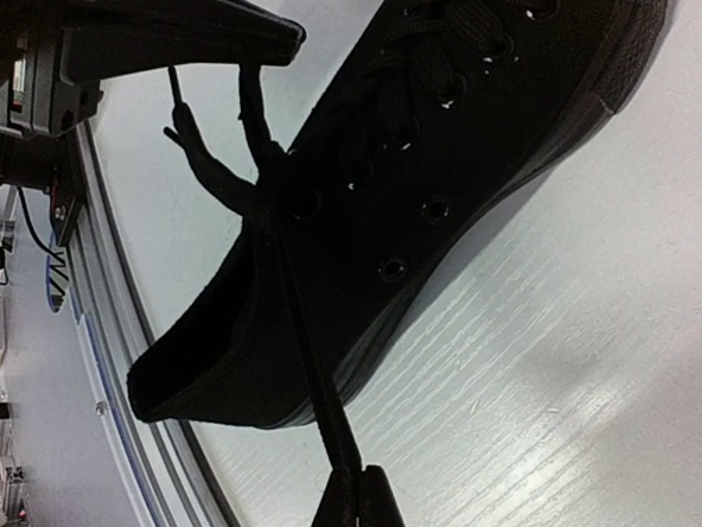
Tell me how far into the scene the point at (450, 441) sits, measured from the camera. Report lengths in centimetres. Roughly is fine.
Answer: 16 cm
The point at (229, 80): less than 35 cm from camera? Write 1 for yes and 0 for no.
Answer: 1
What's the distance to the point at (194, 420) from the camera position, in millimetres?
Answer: 157 mm
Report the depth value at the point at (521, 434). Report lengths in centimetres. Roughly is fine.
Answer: 14 cm
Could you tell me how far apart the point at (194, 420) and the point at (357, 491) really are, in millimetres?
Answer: 94 mm
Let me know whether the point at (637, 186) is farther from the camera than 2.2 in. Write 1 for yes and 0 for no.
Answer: 1
